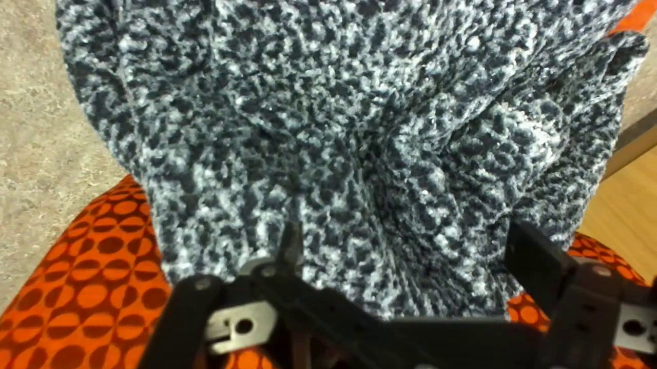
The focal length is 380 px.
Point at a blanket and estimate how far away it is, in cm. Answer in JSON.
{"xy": [319, 102], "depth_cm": 25.1}
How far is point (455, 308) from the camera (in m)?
0.229
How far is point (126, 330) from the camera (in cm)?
19.0
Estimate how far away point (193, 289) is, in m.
0.104
